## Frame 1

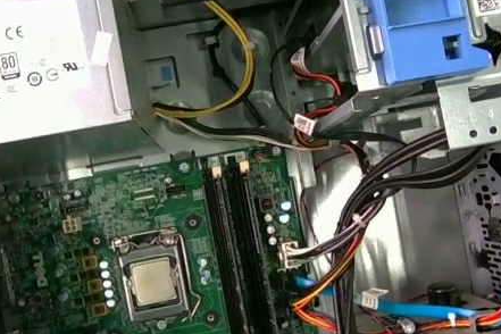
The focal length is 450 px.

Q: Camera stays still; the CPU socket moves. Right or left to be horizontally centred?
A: right
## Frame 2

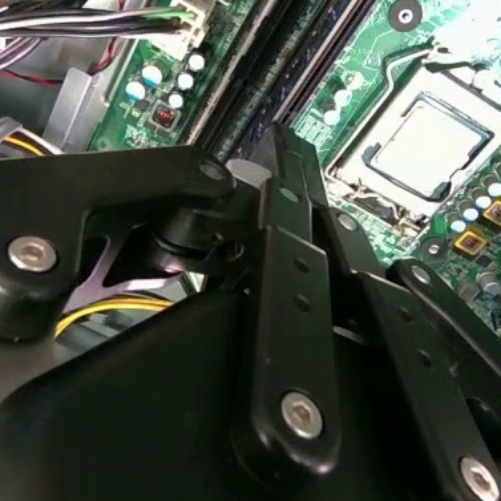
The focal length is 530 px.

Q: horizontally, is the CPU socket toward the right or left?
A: right
